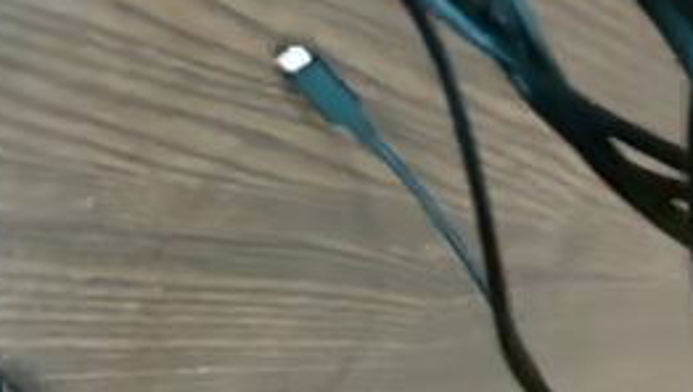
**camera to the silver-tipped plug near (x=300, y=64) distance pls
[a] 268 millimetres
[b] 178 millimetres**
[a]

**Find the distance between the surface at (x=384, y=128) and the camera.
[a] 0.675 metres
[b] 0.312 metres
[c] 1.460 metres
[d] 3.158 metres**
[b]

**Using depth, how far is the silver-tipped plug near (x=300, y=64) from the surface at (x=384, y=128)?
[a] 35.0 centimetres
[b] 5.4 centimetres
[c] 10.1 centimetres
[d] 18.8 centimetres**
[b]

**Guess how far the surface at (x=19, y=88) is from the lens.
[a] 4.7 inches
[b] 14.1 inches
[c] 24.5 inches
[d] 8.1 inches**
[d]

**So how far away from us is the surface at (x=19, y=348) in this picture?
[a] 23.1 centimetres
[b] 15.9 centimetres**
[a]

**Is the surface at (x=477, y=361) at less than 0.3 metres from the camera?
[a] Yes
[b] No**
[b]

